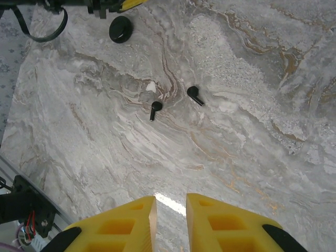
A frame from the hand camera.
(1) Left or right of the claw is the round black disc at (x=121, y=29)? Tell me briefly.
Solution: Left, no doubt.
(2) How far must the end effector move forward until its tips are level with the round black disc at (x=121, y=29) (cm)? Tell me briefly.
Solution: Something like 33.5 cm.
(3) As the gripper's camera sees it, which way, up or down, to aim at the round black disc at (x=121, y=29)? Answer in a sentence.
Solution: The answer is up.
